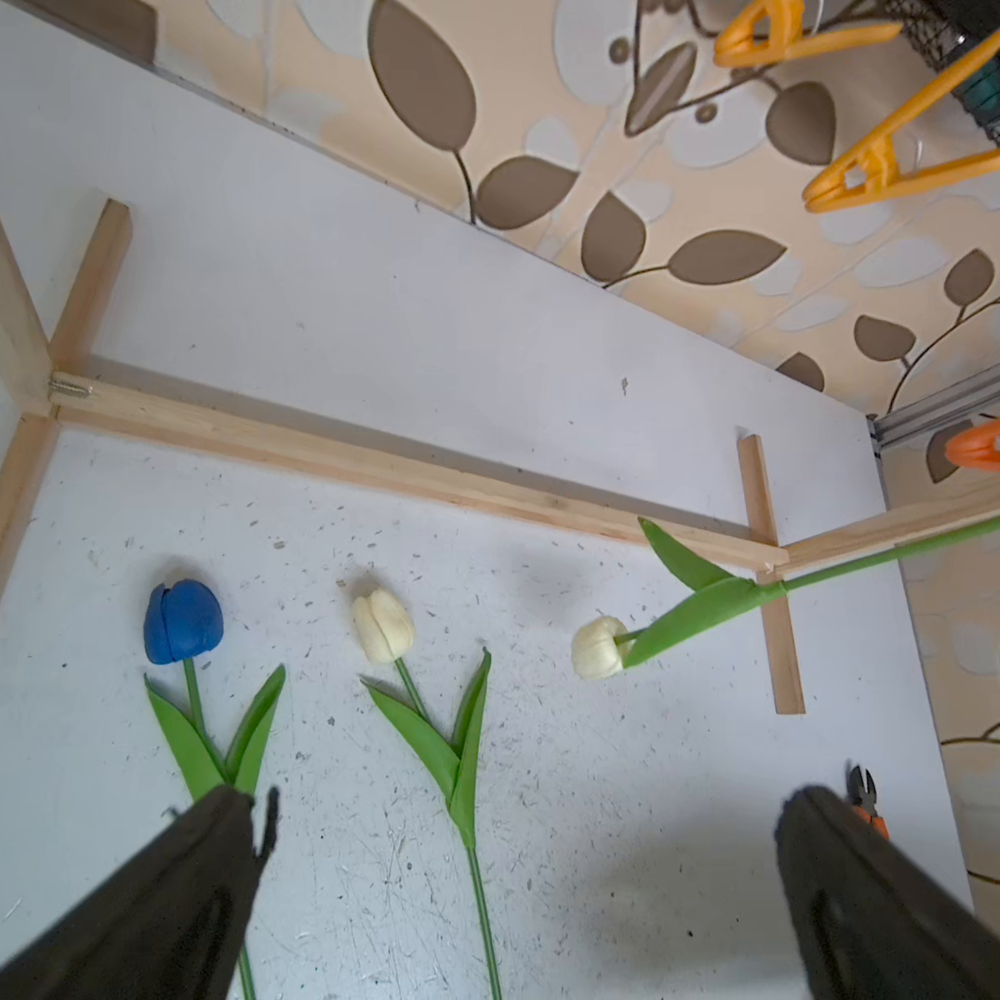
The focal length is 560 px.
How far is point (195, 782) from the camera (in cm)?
29.6
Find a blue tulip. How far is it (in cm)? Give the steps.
Position in the image: (182, 609)
Edge pixels: (173, 586), (190, 657)
Apparent size = sqrt((190 - 173)^2 + (657 - 586)^2) = 73 px
Real size ≈ 3.7 cm
Depth = focal length * real size / apparent size = 560 * 3.7 / 73 = 28.4 cm
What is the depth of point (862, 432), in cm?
77.6
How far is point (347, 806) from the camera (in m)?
0.333
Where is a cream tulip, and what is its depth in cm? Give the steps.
Position in the image: (382, 622)
Edge pixels: (368, 597), (399, 658)
Apparent size = sqrt((399 - 368)^2 + (658 - 597)^2) = 68 px
Real size ≈ 4.0 cm
Depth = focal length * real size / apparent size = 560 * 4.0 / 68 = 32.9 cm
